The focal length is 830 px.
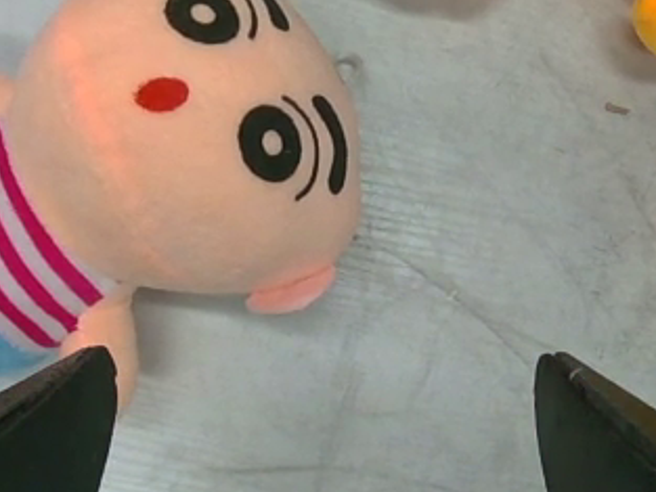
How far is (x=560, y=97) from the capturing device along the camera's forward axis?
34.0cm

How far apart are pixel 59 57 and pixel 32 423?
155 mm

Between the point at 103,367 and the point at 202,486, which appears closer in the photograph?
the point at 103,367

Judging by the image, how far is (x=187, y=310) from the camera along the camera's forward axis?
0.329 meters

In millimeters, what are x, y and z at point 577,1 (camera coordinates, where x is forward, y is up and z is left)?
(343, 102, -104)

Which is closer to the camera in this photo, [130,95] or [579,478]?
[579,478]

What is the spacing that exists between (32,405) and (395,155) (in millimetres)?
240

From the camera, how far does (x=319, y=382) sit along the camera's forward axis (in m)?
0.329

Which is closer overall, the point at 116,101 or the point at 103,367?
the point at 103,367

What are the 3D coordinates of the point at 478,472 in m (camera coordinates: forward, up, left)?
(0.329, -0.092, -0.061)

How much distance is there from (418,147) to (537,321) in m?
0.086

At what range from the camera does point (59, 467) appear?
122 mm

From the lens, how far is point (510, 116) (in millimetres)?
339

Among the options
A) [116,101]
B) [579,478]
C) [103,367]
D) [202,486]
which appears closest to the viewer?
[579,478]

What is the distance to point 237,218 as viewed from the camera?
0.241 m

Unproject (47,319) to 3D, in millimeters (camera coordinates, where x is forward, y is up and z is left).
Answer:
(266, -24, 90)

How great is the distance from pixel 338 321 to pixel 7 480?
23.1cm

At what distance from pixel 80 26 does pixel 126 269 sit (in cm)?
7.3

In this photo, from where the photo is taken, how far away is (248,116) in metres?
0.239

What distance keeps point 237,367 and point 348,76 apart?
0.125 meters

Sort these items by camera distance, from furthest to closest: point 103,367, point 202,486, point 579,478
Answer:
point 202,486 > point 103,367 > point 579,478

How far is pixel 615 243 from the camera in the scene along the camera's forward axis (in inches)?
13.26

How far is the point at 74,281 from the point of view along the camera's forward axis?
26.3 cm
